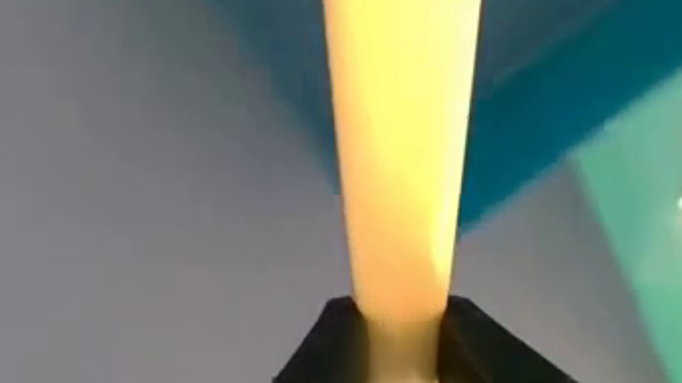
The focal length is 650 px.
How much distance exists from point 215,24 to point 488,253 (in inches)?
5.03

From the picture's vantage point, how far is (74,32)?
203 mm

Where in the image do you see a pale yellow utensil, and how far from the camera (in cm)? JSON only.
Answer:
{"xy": [404, 116], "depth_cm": 7.8}

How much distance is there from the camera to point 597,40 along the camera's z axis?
8.65 inches

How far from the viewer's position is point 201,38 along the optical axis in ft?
0.69

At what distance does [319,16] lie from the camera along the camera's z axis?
0.713ft

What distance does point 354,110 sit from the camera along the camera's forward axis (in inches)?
3.20

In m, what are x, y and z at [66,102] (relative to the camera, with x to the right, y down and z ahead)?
(-0.087, -0.028, 0.206)

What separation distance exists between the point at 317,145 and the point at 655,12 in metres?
0.12

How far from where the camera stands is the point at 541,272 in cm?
25.1

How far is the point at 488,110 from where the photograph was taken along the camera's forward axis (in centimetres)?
22.2

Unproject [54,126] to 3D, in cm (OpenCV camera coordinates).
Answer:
(-9.2, -2.1, 20.6)

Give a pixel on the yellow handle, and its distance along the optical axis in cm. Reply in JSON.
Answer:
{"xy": [404, 264], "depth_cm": 9.3}

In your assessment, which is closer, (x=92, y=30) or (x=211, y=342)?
(x=92, y=30)

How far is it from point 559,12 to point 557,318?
0.12 meters

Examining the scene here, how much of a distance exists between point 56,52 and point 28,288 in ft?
0.26

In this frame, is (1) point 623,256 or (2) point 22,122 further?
(1) point 623,256

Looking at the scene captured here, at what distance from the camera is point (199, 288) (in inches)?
8.84

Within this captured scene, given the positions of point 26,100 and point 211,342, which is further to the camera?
point 211,342
